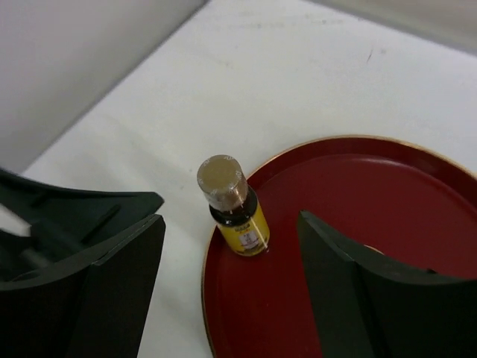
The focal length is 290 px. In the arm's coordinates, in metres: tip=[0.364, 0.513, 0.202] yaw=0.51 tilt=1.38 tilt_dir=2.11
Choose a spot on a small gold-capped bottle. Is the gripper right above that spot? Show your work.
Small gold-capped bottle: pixel (234, 205)
Where the gripper would land: (259, 281)
Error right in the image ≈ -0.004 m
Error up in the image ≈ 0.024 m
Image right, in the arm's axes = (cos(yaw), sin(yaw)) = (cos(0.51), sin(0.51)) = (0.873, 0.488)
Image up, in the arm's axes = (-sin(yaw), cos(yaw)) = (-0.488, 0.873)
Move = error right · image right + error up · image up = -0.004 · (0.873, 0.488) + 0.024 · (-0.488, 0.873) = (-0.015, 0.019) m
Target = tip + move = (0.364, 0.513) + (-0.015, 0.019) = (0.349, 0.532) m
Distance to move = √((-0.015)² + 0.019²) = 0.024 m
Lined up (within 0.02 m)? 0.024 ≥ 0.02, so no
